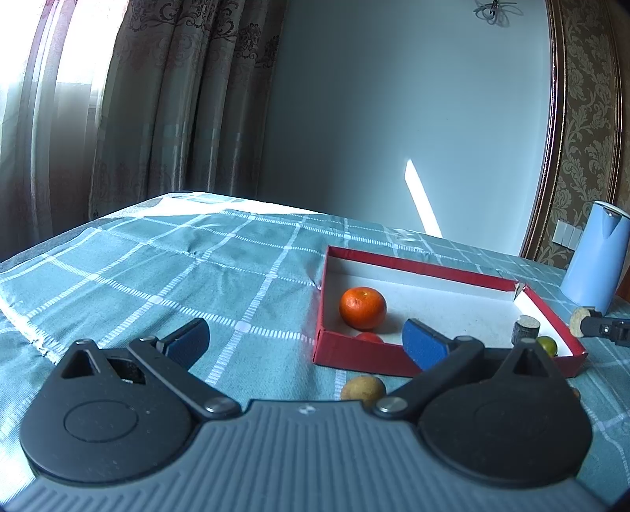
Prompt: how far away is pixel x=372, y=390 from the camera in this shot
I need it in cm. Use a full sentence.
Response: As far as I can tell, pixel x=372, y=390 is 16.8 cm from the camera.

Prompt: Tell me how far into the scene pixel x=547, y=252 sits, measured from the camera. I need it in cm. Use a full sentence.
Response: The camera sees pixel x=547, y=252 at a depth of 86.7 cm.

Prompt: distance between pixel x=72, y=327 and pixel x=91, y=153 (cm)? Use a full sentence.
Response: The estimated distance from pixel x=91, y=153 to pixel x=72, y=327 is 63.1 cm.

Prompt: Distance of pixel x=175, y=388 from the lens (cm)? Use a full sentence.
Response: Seen from the camera, pixel x=175, y=388 lies at a depth of 6.7 cm.

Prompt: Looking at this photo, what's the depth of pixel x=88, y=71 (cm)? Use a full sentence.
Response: The distance between the lens and pixel x=88, y=71 is 51.0 cm.

